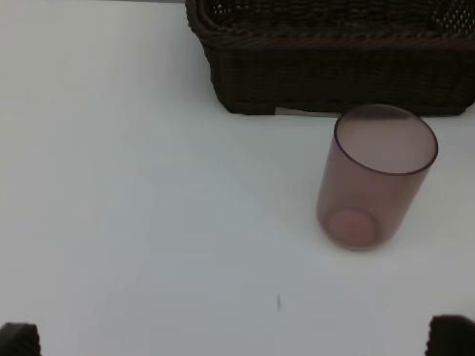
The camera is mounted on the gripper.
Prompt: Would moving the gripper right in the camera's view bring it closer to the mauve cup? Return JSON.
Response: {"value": "yes"}

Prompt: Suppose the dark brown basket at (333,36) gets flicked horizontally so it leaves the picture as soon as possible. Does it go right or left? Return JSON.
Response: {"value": "right"}

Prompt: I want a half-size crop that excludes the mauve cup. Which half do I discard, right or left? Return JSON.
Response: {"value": "right"}

